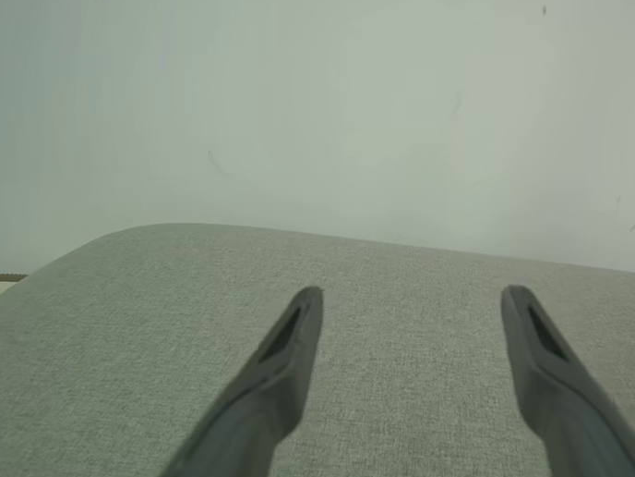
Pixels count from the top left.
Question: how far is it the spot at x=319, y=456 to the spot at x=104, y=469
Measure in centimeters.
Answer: 9.6 cm

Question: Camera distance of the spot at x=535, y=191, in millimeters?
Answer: 538 mm

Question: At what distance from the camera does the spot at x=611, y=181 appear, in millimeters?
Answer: 511 mm

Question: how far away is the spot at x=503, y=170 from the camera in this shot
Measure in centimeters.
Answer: 53.9 cm

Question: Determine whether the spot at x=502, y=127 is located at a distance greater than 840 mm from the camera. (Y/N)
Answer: N

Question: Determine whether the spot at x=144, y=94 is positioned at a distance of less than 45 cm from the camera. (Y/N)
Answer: N

